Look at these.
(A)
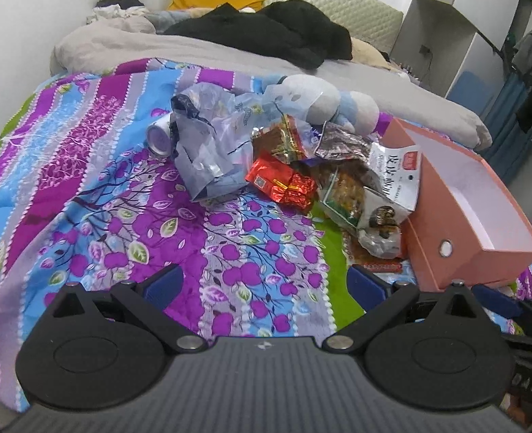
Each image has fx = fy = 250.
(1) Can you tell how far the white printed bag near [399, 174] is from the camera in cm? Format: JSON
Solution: {"result_cm": 36.7}
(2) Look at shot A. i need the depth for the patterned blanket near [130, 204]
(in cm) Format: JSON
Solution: {"result_cm": 27.7}
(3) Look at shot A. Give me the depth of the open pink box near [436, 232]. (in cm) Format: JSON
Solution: {"result_cm": 29.7}
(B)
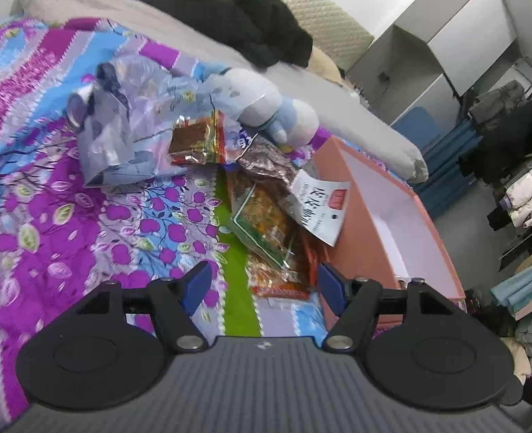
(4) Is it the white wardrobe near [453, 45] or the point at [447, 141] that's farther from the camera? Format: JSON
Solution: {"result": "point at [447, 141]"}
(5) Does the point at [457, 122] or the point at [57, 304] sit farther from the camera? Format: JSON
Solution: {"result": "point at [457, 122]"}
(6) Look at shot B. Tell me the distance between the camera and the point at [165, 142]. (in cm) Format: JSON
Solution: {"result_cm": 33.3}
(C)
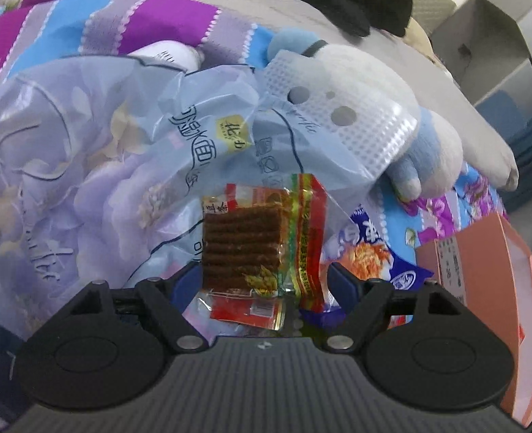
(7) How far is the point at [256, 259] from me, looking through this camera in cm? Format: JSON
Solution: {"result_cm": 14.5}
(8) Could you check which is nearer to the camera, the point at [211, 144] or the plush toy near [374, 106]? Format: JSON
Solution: {"result": "point at [211, 144]"}
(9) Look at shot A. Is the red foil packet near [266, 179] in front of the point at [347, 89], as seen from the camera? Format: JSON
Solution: {"result": true}
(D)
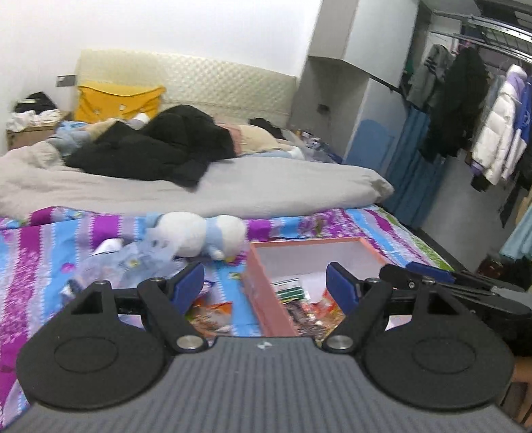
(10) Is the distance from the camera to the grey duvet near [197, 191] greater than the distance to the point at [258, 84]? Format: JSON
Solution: {"result": false}
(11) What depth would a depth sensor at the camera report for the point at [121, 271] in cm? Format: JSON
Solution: {"result_cm": 45.8}
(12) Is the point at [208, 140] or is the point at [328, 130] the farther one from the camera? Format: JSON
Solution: {"result": "point at [328, 130]"}
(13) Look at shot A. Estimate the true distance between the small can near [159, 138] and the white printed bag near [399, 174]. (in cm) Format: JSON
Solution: {"result_cm": 38.1}
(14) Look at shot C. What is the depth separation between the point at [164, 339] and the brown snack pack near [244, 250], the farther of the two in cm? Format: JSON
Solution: {"result_cm": 8.4}
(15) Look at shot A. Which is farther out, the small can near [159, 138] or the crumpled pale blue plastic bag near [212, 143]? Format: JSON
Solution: {"result": "small can"}
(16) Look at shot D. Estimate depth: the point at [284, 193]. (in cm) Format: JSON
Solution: {"result_cm": 94.5}
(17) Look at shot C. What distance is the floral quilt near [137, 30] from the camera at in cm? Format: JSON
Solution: {"result_cm": 16.3}
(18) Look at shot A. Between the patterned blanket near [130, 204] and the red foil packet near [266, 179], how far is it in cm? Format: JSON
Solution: {"result_cm": 18.9}
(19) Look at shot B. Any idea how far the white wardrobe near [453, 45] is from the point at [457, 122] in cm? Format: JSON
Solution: {"result_cm": 93.6}
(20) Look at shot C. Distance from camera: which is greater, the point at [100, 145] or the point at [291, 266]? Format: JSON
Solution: {"result": "point at [291, 266]"}
